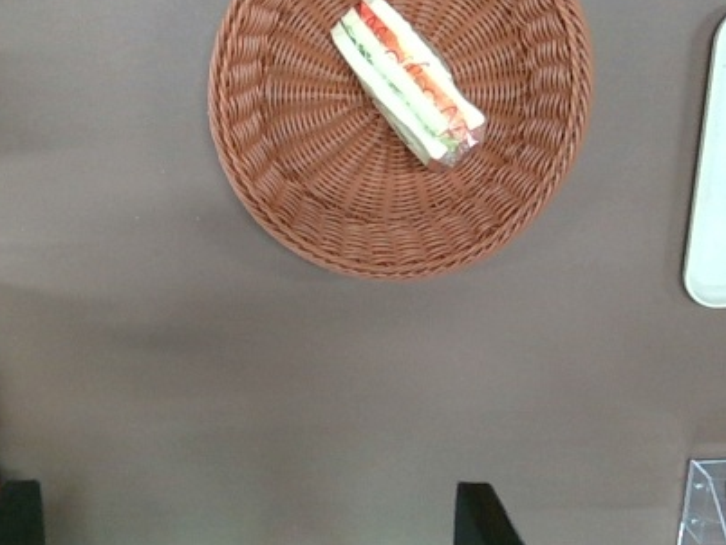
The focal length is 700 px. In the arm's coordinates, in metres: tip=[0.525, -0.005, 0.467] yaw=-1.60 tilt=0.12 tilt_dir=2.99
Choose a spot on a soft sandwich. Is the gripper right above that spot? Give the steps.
Soft sandwich: at (407, 80)
Going straight down, the gripper lands at: (296, 184)
Error right in the picture ≈ 0.081 m
Error up in the picture ≈ 0.086 m
Picture right, in the arm's axes = (cos(yaw), sin(yaw)) = (cos(-1.60), sin(-1.60)) = (-0.029, -1.000)
Picture up, in the arm's axes = (-sin(yaw), cos(yaw)) = (1.000, -0.029)
Move = error right × picture right + error up × picture up = 0.081 × (-0.029, -1.000) + 0.086 × (1.000, -0.029) = (0.084, -0.083) m
New position = tip + move = (0.525, -0.005) + (0.084, -0.083) = (0.609, -0.088) m
Length of the move = √(0.084² + (-0.083)²) = 0.118 m
Lined up (within 0.02 m)? 0.118 ≥ 0.02, so no
